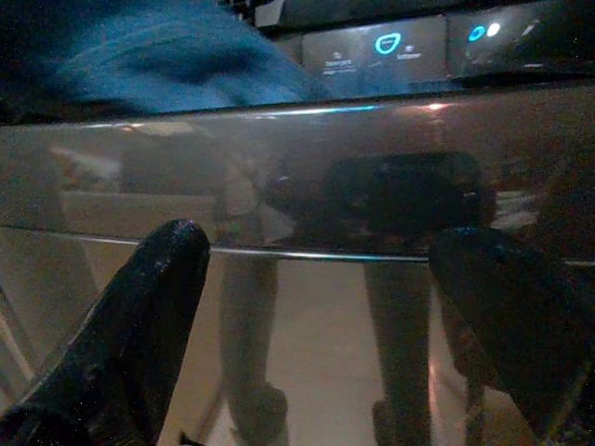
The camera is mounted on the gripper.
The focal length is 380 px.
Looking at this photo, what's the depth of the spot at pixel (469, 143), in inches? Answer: ~4.5 in
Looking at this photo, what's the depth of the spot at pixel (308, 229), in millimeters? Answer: ~141 mm
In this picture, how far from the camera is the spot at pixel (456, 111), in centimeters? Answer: ~11.1 cm
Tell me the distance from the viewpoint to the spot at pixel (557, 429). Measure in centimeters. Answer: ~6.4 cm
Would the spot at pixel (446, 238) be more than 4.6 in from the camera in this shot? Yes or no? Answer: no
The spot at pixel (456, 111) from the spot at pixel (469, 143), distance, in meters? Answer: ~0.011 m
